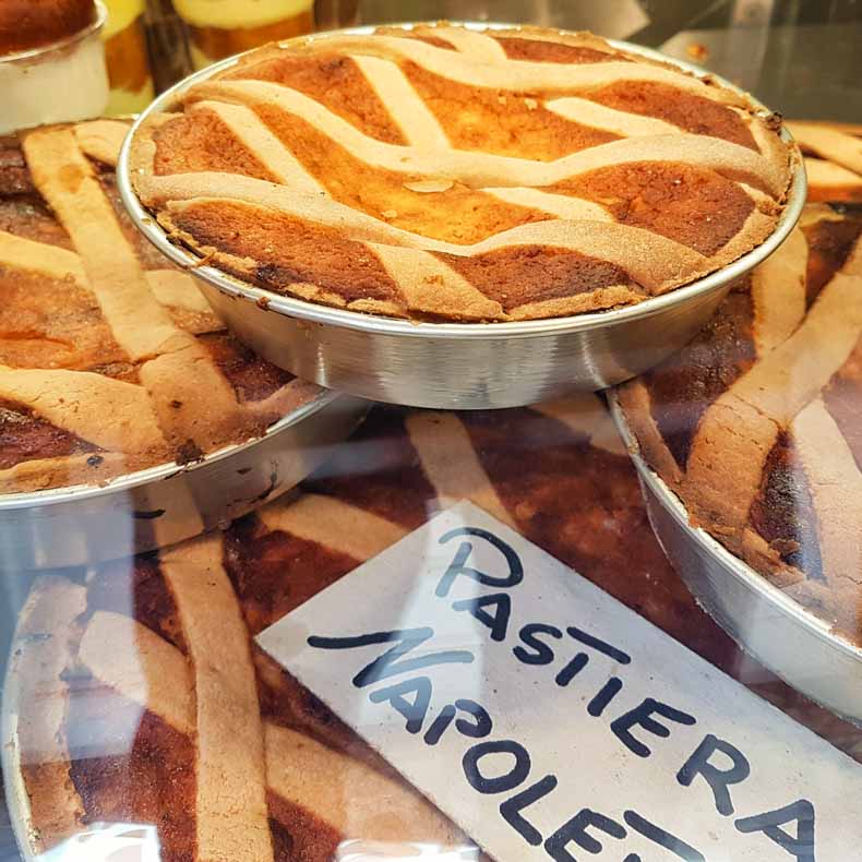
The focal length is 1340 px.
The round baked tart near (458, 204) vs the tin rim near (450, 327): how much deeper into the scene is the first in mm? 69
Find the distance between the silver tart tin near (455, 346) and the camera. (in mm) 462
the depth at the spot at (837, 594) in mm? 438
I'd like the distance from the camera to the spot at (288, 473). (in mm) 515
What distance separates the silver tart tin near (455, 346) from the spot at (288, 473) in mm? 94
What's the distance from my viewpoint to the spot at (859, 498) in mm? 459
